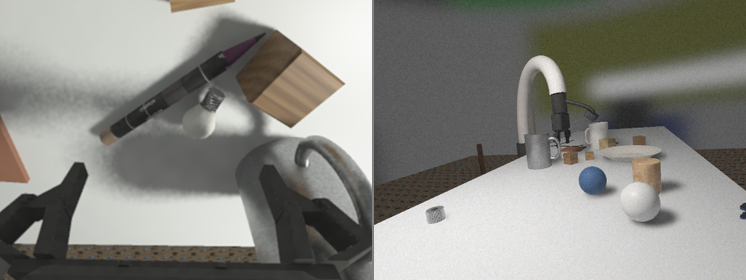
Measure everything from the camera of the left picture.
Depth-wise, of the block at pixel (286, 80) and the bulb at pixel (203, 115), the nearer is the block.
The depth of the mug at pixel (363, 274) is 11.4 centimeters.
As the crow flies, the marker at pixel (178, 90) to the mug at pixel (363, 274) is 13.1 centimeters.
